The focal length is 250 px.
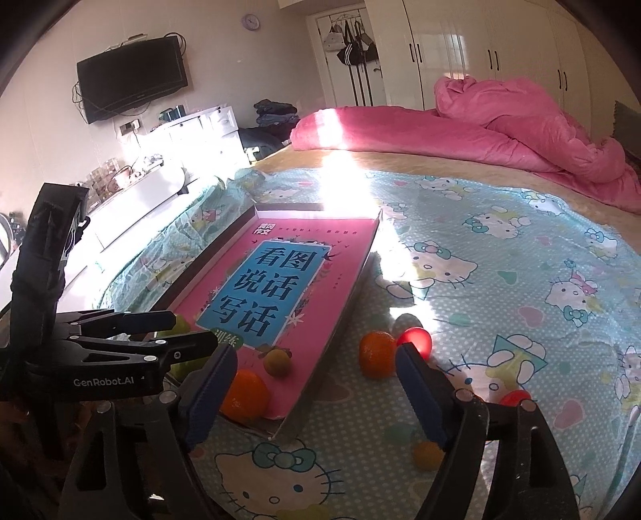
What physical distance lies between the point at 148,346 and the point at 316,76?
11.811 feet

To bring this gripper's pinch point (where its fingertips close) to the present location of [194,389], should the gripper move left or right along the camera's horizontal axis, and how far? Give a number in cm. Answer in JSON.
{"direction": "left", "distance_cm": 4.7}

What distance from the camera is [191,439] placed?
6.0 cm

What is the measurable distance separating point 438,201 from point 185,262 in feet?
1.52

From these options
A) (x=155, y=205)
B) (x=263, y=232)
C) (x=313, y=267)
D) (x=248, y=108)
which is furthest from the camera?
(x=248, y=108)

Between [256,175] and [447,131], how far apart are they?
1.885 feet

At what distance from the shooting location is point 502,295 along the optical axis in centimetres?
21.6

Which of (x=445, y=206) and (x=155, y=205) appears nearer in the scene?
(x=445, y=206)

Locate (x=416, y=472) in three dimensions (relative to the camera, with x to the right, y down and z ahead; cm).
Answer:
(7.0, 13.6, 12.4)

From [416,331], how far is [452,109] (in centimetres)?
87.8

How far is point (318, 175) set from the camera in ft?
1.79

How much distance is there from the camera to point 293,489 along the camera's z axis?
0.428ft

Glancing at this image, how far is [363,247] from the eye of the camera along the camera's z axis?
0.31 metres

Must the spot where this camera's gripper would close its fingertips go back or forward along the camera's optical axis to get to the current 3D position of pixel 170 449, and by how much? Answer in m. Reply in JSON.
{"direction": "back", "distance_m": 0.082}

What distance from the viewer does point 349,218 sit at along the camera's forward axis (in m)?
0.35

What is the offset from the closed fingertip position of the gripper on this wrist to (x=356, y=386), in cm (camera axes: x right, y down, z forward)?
(3.1, 5.1, 6.0)

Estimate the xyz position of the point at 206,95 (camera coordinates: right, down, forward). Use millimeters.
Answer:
(-858, -1429, 1361)

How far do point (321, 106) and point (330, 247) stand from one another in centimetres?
328.3

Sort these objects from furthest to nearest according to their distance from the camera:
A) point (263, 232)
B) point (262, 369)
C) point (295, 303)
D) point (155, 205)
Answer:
point (155, 205), point (263, 232), point (295, 303), point (262, 369)

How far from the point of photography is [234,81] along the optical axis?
1.52m

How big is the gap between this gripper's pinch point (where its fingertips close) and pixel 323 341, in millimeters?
93

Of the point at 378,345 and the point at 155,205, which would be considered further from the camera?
the point at 155,205

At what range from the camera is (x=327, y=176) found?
534mm

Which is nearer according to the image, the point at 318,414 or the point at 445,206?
the point at 318,414

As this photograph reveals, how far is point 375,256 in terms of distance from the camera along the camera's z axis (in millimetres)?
301

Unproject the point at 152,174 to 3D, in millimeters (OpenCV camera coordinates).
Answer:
(-855, -550, 978)

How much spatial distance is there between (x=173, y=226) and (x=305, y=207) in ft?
1.14
